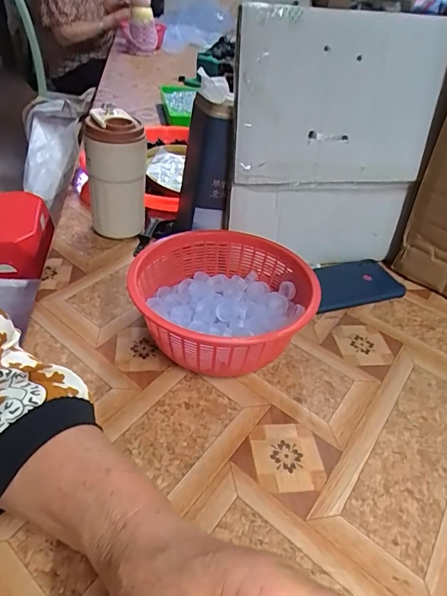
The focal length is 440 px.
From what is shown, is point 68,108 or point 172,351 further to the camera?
point 68,108

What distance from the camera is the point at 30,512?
264 mm

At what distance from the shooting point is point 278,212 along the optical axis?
54.6 centimetres

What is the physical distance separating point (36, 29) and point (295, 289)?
7.707 ft

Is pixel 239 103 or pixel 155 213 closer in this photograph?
pixel 239 103

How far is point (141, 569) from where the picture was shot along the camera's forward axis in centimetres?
19.1

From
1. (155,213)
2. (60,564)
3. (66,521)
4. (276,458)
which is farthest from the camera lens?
(155,213)

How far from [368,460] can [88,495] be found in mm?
239

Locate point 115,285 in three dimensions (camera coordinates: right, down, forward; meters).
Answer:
(-0.131, -0.015, 0.538)

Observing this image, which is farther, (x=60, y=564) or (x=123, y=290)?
(x=123, y=290)

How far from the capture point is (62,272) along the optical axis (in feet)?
1.80

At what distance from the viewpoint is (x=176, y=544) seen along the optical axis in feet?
0.66

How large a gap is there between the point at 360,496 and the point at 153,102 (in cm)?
114.3

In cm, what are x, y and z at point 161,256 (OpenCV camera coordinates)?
(-6.7, -4.5, 47.8)

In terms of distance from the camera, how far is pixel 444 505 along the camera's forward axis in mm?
347

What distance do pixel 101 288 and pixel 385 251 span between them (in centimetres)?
38.5

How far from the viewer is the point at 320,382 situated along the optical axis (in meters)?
0.44

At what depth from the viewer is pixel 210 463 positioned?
0.36 meters

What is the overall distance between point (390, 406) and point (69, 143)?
203.9 cm

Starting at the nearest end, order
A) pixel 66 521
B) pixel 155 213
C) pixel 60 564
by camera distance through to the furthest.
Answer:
pixel 66 521 → pixel 60 564 → pixel 155 213

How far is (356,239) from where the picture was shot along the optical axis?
0.59 meters

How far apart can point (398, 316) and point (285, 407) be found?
209 mm

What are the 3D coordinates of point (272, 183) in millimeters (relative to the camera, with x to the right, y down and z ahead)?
(58, -137, 524)
